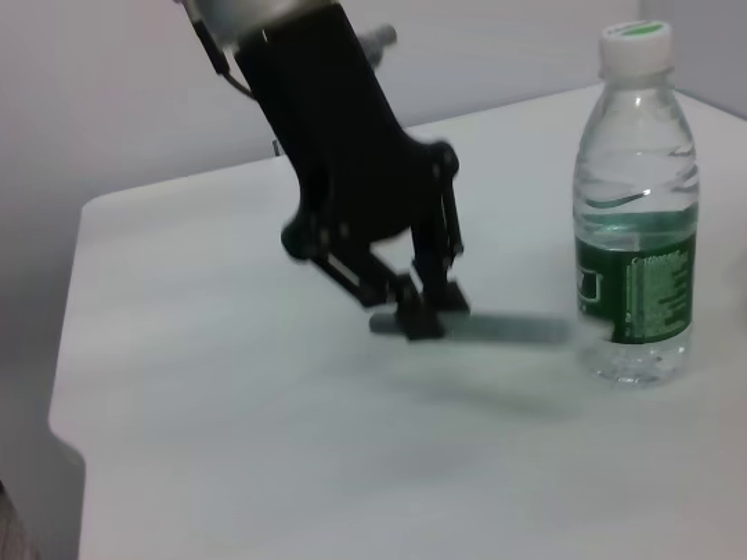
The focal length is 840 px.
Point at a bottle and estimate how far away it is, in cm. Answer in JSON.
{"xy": [635, 192], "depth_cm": 39.3}
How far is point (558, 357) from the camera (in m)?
0.481
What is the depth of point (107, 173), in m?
0.835
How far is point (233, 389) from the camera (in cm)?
49.7
